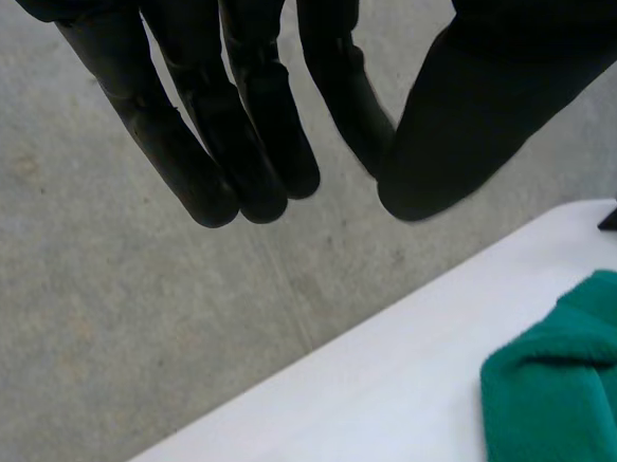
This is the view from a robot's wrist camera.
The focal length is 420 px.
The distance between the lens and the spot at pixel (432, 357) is 52.9 cm.
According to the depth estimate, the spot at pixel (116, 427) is 56.2 cm from the camera.
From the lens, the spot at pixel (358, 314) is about 70.2 cm away.
